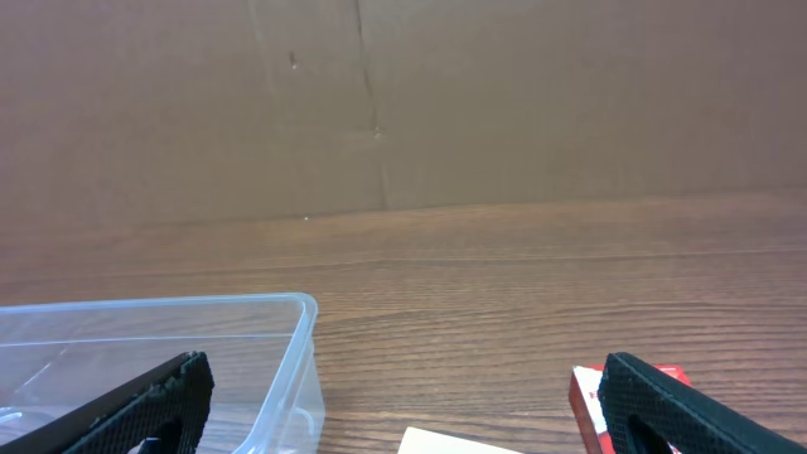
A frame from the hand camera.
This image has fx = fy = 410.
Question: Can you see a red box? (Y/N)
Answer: Y

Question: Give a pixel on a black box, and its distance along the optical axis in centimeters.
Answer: I can't spot any black box.

